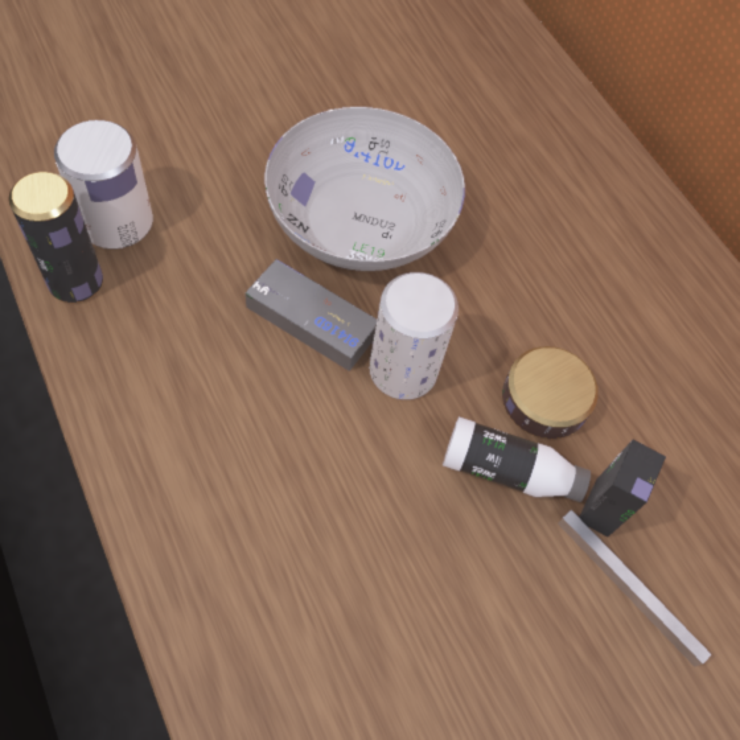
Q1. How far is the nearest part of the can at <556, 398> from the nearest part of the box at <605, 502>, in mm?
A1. 47 mm

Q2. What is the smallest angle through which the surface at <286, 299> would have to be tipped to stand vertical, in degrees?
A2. 90 deg

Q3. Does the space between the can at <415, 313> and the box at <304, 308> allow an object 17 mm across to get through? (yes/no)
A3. no

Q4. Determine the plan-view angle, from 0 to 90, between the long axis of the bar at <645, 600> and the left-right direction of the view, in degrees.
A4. 49 deg

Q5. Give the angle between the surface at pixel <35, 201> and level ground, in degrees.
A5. 0 deg

